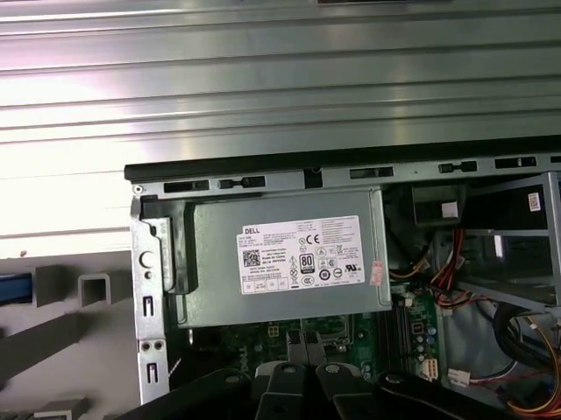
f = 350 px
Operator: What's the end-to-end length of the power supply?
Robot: That's around 11.9 cm.
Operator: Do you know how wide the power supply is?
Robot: My estimate is 7.6 cm.
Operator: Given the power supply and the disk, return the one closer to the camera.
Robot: Closer: the power supply
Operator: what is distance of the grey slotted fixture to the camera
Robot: The depth is 35.8 cm.
